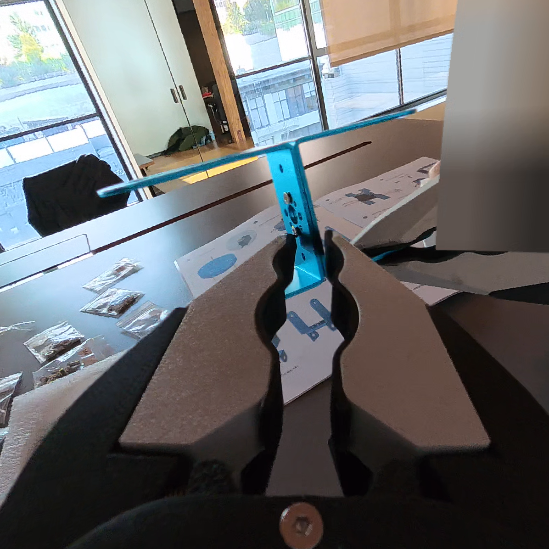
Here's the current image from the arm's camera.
**Question:** The point at (348, 47) vs the point at (52, 118): is the first one farther from the camera? Reply YES or NO.
**Answer:** YES

**Question:** Tell me how far into the scene the point at (341, 269) sits, measured from the camera. In millimetres, please.
**Answer:** 110 millimetres

**Question:** Is the point at (161, 217) more than 900 millimetres from where the picture was taken? Reply YES or NO.
**Answer:** NO

**Question:** Which object has the greater depth, the point at (257, 438) or the point at (82, 159)?
**Answer:** the point at (82, 159)

**Question:** Distance of the point at (401, 314) from the lens? In millimetres, please.
**Answer:** 90 millimetres

**Question:** From the point at (348, 47), how far is the point at (401, 314)? In millimetres, please.
**Answer:** 4422 millimetres

**Question:** Distance, the point at (161, 217) to the point at (341, 269)? In millimetres, please.
**Answer:** 563 millimetres

